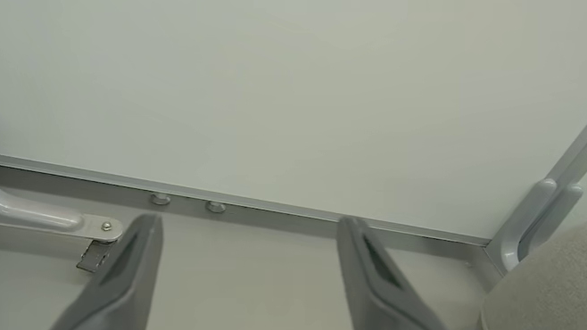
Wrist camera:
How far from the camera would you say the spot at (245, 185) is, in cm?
74.1 centimeters.
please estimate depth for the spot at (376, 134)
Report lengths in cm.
72.5 centimeters.
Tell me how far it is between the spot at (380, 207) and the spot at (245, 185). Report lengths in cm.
25.4 centimeters.
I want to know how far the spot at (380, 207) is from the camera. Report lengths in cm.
81.7 centimeters.
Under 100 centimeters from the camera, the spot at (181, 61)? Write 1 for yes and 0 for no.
1
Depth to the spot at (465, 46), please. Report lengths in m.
0.667 meters.
